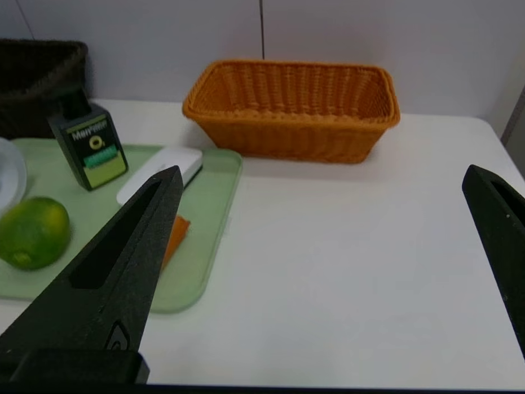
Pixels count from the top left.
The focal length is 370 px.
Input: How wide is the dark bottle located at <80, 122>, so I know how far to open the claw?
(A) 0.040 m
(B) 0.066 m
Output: B
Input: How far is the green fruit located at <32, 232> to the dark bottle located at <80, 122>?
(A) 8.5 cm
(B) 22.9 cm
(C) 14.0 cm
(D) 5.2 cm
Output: C
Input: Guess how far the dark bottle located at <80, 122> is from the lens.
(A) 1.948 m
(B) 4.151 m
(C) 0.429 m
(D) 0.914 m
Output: C
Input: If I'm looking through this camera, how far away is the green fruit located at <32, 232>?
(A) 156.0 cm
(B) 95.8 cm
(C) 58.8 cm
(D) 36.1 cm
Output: D
